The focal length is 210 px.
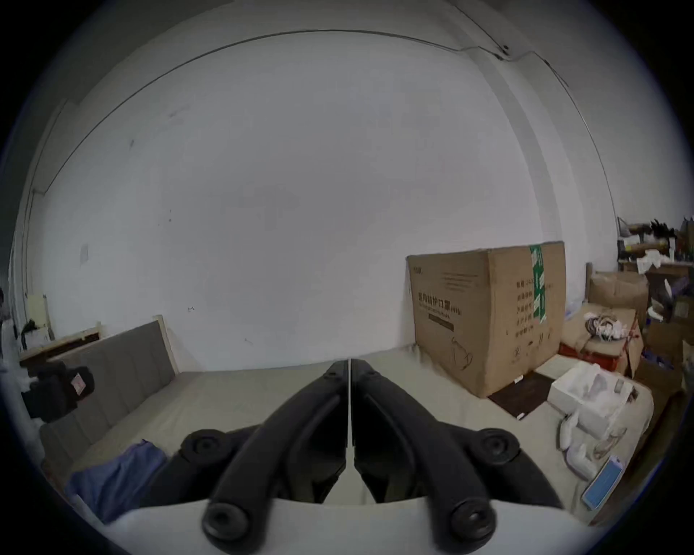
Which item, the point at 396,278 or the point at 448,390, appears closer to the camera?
the point at 448,390

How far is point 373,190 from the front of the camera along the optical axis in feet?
3.371

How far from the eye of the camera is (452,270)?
0.686 m

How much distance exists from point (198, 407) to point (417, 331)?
1151mm

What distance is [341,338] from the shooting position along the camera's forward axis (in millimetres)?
1058

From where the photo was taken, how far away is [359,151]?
100.3cm

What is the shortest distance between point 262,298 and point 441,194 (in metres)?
1.163

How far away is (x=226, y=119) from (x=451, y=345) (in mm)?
1737

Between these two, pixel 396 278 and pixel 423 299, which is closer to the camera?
pixel 423 299

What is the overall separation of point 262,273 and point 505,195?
1.673 m

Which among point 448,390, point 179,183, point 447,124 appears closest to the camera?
point 448,390

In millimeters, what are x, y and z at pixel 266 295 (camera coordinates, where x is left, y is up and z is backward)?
(411, -88, -1000)

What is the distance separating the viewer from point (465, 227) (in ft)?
3.571

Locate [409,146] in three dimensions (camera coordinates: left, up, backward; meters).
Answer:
(-0.371, 0.779, -1.024)

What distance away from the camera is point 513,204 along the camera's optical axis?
1.125 m

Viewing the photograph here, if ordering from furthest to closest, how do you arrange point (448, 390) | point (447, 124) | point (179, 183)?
point (447, 124) > point (179, 183) > point (448, 390)

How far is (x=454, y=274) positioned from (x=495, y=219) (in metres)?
0.837

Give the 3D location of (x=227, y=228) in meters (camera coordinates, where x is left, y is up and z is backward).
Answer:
(0.630, 0.259, -0.953)

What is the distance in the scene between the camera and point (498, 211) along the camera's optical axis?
1.111m

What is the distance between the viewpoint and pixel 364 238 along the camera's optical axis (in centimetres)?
104.3

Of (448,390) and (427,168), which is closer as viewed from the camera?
(448,390)

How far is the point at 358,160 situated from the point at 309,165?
0.266 metres

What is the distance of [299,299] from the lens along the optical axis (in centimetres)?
102.2
